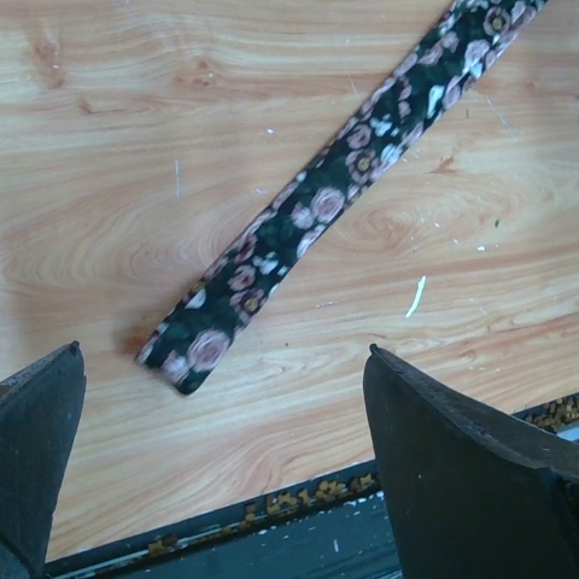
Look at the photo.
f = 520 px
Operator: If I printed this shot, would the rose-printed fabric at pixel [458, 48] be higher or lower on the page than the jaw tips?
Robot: The rose-printed fabric at pixel [458, 48] is higher in the shot.
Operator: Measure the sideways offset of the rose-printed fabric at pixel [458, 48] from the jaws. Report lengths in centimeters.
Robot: Roughly 16.7 centimeters to the right.
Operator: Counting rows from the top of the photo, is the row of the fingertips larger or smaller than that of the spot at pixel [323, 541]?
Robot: The row number is smaller for the fingertips.
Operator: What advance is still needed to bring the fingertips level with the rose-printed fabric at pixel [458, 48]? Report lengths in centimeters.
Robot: About 29.3 centimeters, forward only.
